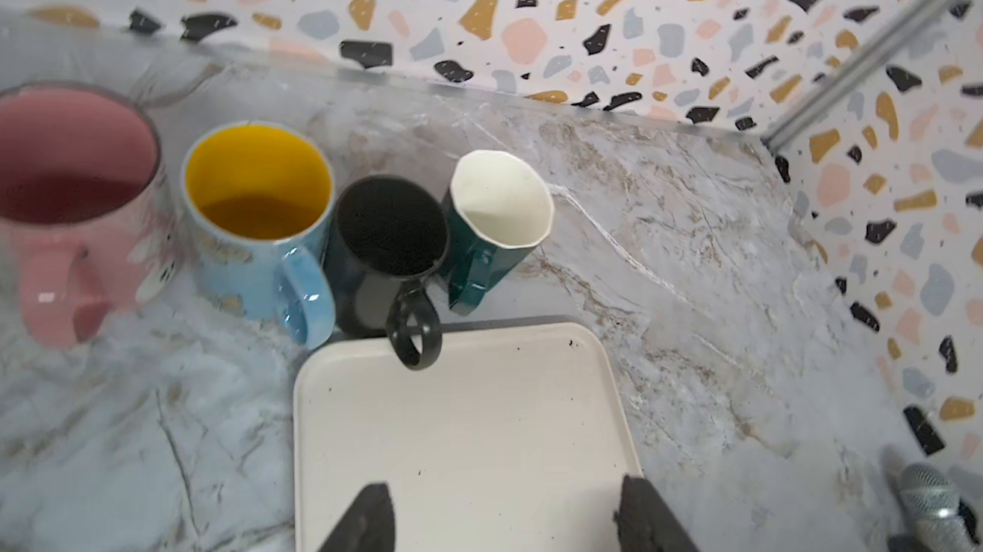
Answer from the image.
- With image rows numbered from the top starting at zero, is the row number of the pink mug at (55, 152) smaller than that of the black mug at (389, 242)?
= yes
- Measured horizontally, which is nearer the left border of the photo: the pink mug at (55, 152) or the black mug at (389, 242)?
= the pink mug
- If this image had been mistakenly mirrored left-to-right, on which side of the black mug at (389, 242) would the pink mug at (55, 152) appear, right or left?
= right
